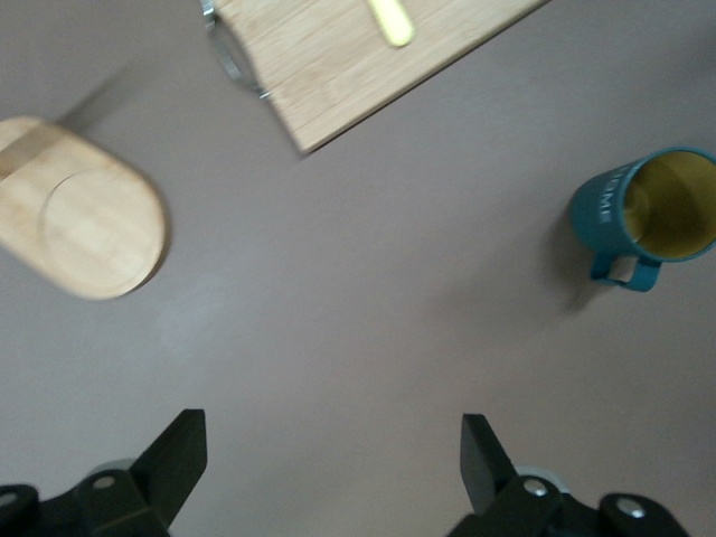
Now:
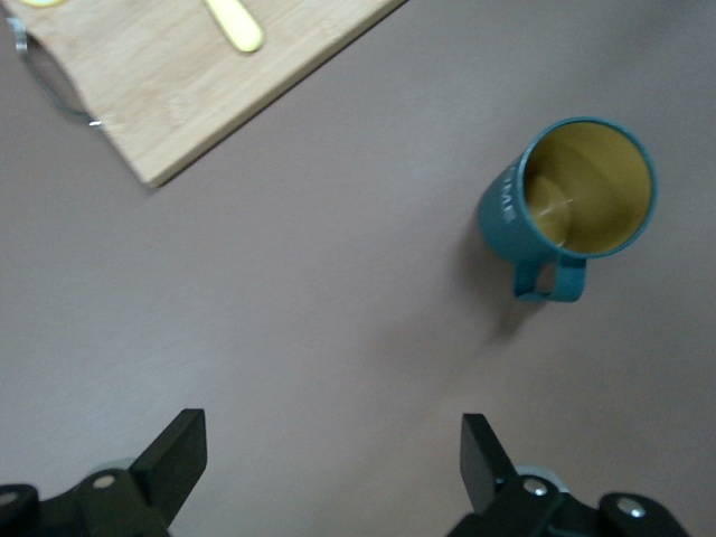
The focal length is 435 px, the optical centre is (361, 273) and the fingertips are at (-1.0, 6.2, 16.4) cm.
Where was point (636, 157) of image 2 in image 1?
out of view
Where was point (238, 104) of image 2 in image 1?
[385, 91]
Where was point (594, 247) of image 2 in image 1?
[670, 251]
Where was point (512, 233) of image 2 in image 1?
[603, 231]
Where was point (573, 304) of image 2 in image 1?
[641, 293]
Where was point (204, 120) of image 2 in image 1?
[355, 102]
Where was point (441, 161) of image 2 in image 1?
[546, 156]
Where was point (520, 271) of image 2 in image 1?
[599, 259]
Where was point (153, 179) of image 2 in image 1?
[309, 148]
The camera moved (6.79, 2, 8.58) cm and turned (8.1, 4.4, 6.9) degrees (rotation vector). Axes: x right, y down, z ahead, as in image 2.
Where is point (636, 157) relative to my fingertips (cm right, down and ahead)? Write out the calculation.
In image 1: out of view, so can't triangulate
Estimated depth ≈ 25.7 cm
Right of the camera ≈ 16.4 cm
Down from the camera ≈ -6.9 cm
Offset = (right, down, depth) − fingertips = (16.4, -6.9, 25.7) − (-1.0, 6.2, 16.4) = (17.4, -13.1, 9.3) cm
Between the fingers? no
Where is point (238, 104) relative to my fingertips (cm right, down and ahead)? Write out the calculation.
In image 1: (385, 91)
Lens distortion: small
With the camera's turn undone = (385, 91) rotated by (-8.1, -4.4, -6.9) degrees = (334, 160)
Parallax in x = 334 − 238 = 96 px
Pixels from centre = 334 − 361 = -27 px
Depth = (focal length × move right − pixels from centre × move ahead) ÷ parallax = (435 × 6.79 − (-27) × 8.58) ÷ 96 = (2953.65 − (-231.66)) ÷ 96 = 3185.31 ÷ 96 = 33.2 cm
Right of the camera = (x − centre x) × depth ÷ focal length = (238 − 361) × 33.2 ÷ 435 = -9.4 cm
Down from the camera = (y − centre y) × depth ÷ focal length = (104 − 273) × 33.2 ÷ 435 = -12.9 cm
Offset = (right, down, depth) − fingertips = (-9.4, -12.9, 33.2) − (-1.0, 6.2, 16.4) = (-8.4, -19.1, 16.8) cm
Between the fingers? no
